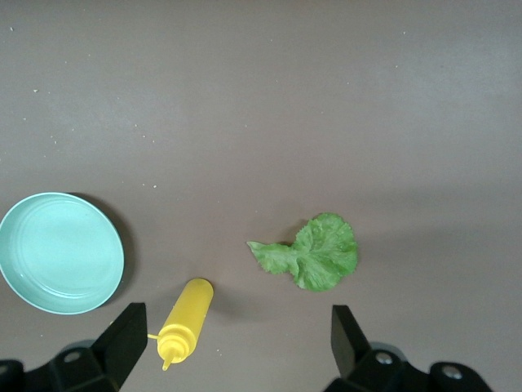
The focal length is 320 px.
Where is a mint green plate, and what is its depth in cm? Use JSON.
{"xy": [60, 247], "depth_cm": 50.4}
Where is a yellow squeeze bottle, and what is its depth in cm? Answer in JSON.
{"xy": [178, 335], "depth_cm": 37.1}
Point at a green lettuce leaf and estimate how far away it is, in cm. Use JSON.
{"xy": [321, 256], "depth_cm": 49.4}
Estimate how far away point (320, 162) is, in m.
0.479
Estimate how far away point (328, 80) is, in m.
0.458
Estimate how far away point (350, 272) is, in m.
0.499
